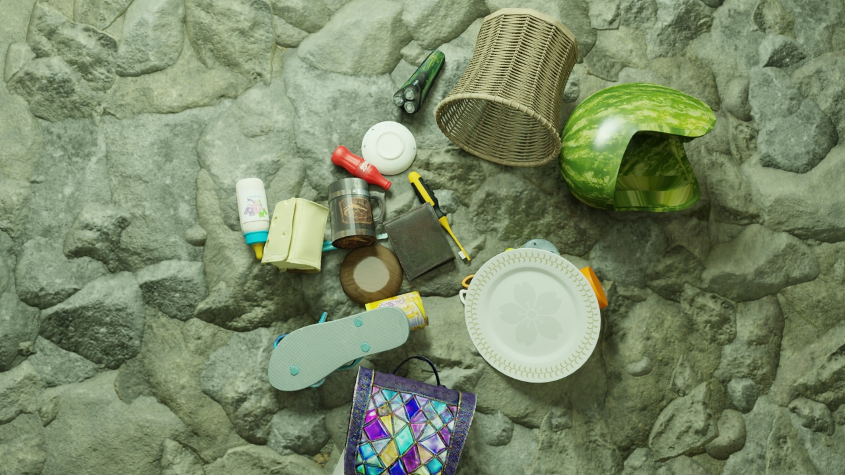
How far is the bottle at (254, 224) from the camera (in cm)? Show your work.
Edge pixels: (247, 178), (260, 260)
Physical span across the line of sight: about 14.9 cm
Span in pixels = sqrt((260 - 247)^2 + (260 - 178)^2) = 83 px
Focal length: about 610 px
Distance = focal length * physical span / span in pixels = 610 * 14.9 / 83 = 109.5 cm
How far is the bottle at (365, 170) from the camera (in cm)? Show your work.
Edge pixels: (334, 151), (389, 188)
Physical span across the line of sight: about 12.4 cm
Span in pixels = sqrt((389 - 334)^2 + (188 - 151)^2) = 66 px
Distance = focal length * physical span / span in pixels = 610 * 12.4 / 66 = 114.6 cm
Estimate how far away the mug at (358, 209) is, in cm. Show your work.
Edge pixels: (354, 177), (354, 248)
Physical span across the line of sight: about 12.9 cm
Span in pixels = 248 - 177 = 71 px
Distance = focal length * physical span / span in pixels = 610 * 12.9 / 71 = 110.8 cm
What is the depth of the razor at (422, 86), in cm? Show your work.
Edge pixels: (440, 51), (401, 108)
Physical span across the line of sight: about 13.1 cm
Span in pixels = sqrt((440 - 401)^2 + (108 - 51)^2) = 69 px
Distance = focal length * physical span / span in pixels = 610 * 13.1 / 69 = 115.8 cm
